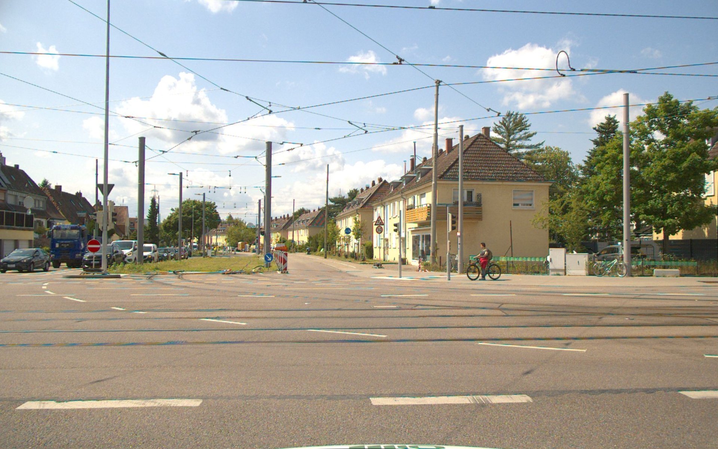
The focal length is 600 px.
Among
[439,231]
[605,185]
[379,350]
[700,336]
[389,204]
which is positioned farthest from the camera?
[389,204]

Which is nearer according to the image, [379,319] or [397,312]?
[379,319]

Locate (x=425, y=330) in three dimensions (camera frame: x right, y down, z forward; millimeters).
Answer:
(1049, 1796, 10379)

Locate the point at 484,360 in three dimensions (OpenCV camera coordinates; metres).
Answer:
(1.49, 1.65, 7.50)

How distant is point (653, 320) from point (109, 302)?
12.2 metres

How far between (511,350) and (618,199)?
2769 centimetres

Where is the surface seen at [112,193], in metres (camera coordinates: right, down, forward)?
(-12.84, -1.33, 30.68)

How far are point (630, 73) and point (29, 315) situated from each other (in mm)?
14063

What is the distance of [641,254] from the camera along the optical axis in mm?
31309

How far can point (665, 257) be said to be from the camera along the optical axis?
30929 millimetres

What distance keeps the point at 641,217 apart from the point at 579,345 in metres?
25.6

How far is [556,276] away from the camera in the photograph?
31.3 m

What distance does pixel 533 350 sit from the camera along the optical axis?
8.29m

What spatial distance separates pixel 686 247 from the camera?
1357 inches

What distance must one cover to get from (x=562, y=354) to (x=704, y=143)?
3404 cm

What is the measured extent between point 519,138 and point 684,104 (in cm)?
4410

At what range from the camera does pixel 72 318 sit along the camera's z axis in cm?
1206

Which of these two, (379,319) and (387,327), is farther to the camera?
(379,319)

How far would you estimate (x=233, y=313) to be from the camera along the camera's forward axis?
41.7 feet

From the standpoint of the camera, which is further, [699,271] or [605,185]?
[605,185]

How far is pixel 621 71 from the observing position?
13.8 m

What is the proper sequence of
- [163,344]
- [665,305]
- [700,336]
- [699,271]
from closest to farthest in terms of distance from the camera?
[163,344] → [700,336] → [665,305] → [699,271]

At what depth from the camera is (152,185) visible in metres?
41.6
